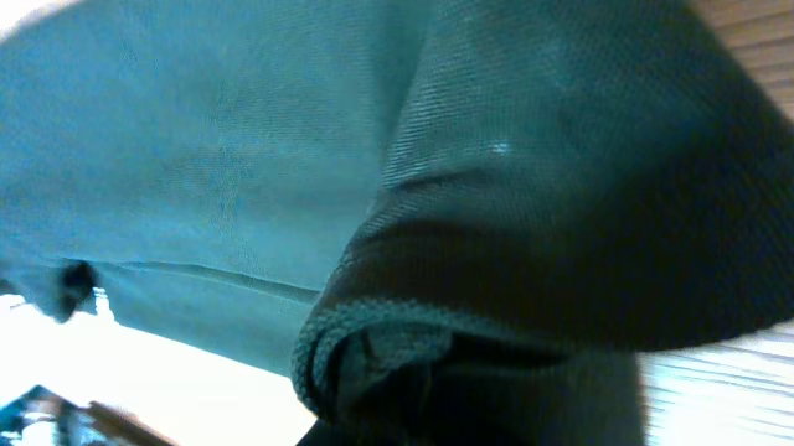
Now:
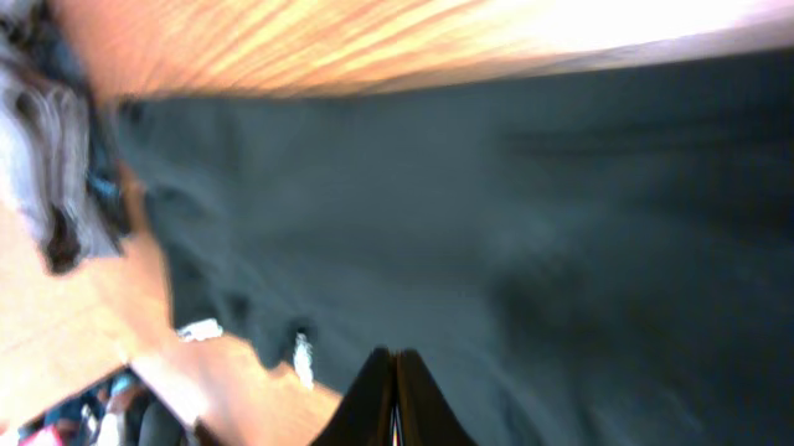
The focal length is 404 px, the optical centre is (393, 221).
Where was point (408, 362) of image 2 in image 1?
on the gripper
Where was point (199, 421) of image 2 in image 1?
[96, 398]
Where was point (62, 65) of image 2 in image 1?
out of view
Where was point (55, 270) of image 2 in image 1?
out of view
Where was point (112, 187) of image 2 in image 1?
out of view
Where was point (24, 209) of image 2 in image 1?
out of view
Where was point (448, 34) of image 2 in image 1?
out of view
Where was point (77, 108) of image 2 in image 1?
out of view
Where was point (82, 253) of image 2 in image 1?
out of view
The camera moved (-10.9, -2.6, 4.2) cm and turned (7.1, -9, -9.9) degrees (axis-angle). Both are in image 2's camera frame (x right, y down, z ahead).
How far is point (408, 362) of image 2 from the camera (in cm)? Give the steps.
In image 1: it moves with the camera, so can't triangulate
Estimated depth ≈ 8.2 cm
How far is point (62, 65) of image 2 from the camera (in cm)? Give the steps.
In image 1: out of view, so can't triangulate
Estimated depth ≈ 42.2 cm
